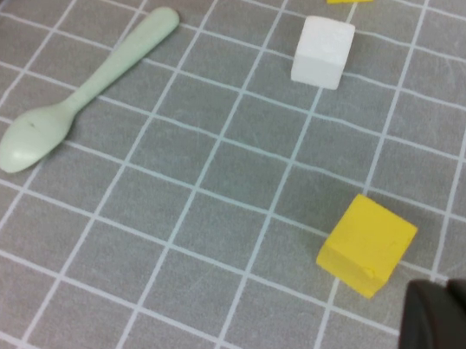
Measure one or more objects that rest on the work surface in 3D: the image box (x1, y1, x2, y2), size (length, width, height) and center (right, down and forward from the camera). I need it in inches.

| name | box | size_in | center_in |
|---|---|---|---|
| yellow block | [316, 195, 417, 299] | [1.4, 1.3, 1.4] | [2.7, 1.6, 11.1] |
| white block | [291, 16, 355, 90] | [1.4, 1.3, 1.1] | [2.3, -3.1, 13.6] |

